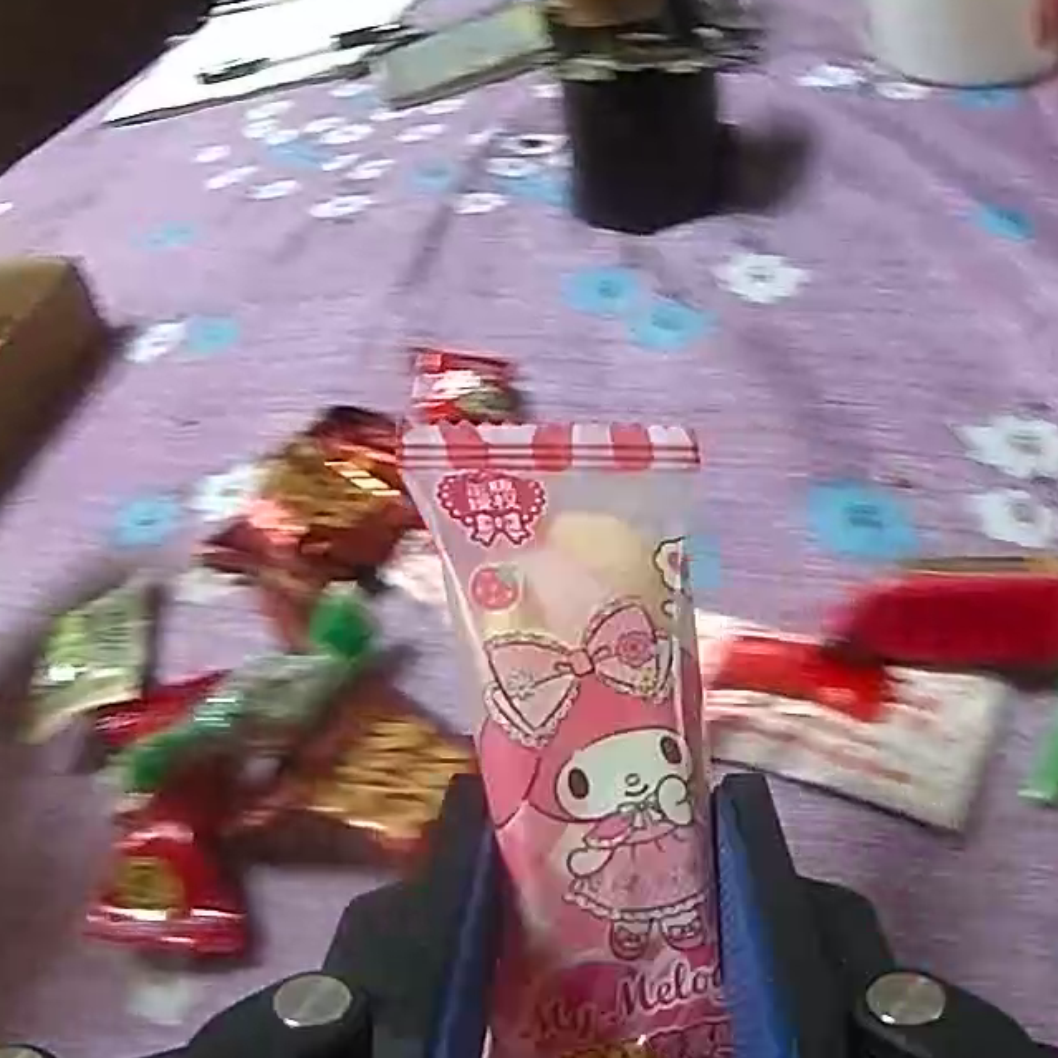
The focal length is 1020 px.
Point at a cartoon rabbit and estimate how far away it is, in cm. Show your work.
Pixel: (581, 734)
Endpoints: (568, 647), (612, 952)
Size in the image = √((612 − 568)² + (952 − 647)²) = 308 px
Real size ≈ 3.5 cm
Depth = focal length × real size ÷ size in the image = 1020 × 3.5 ÷ 308 = 11.6 cm
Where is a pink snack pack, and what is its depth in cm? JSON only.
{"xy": [553, 524], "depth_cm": 12.0}
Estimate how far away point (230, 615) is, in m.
0.26
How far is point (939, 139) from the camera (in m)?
0.34
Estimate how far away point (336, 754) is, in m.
0.20
